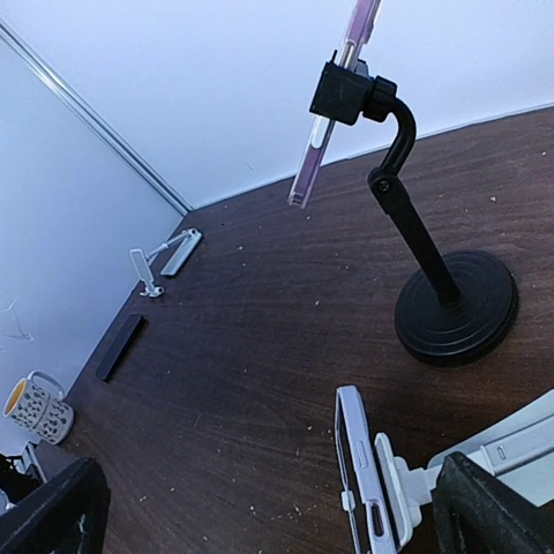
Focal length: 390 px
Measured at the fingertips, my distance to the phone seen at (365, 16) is 19.5 cm.
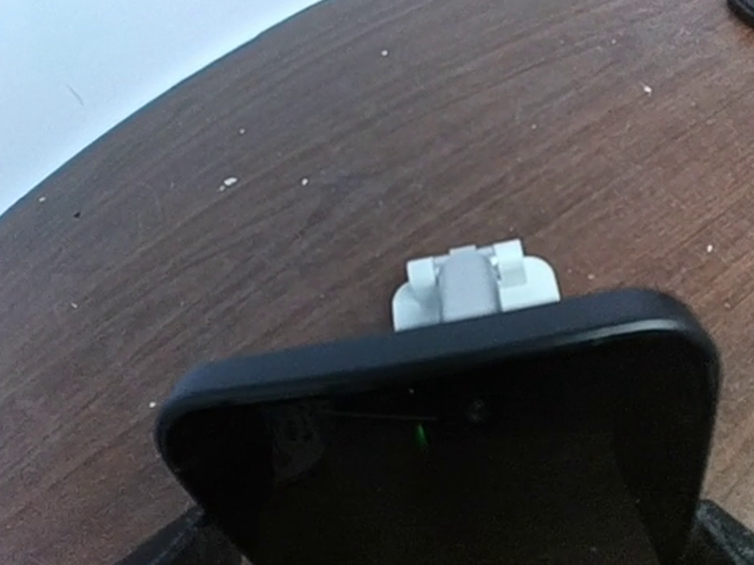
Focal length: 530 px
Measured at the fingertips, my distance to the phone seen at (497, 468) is 4.0 cm.
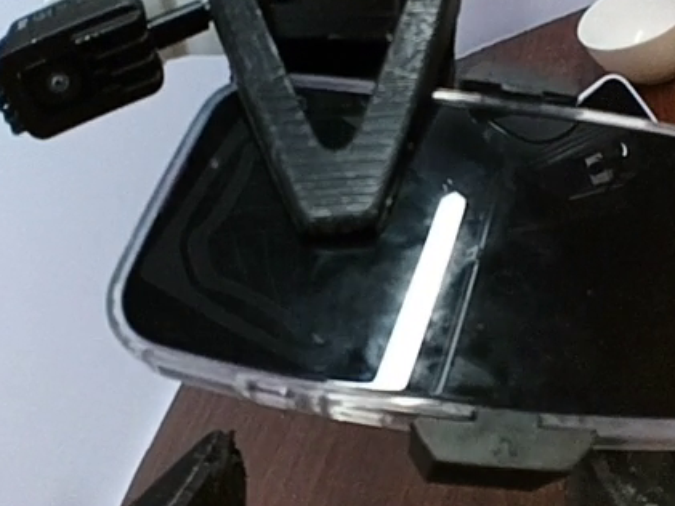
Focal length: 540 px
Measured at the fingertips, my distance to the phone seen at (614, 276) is 5.3 cm.
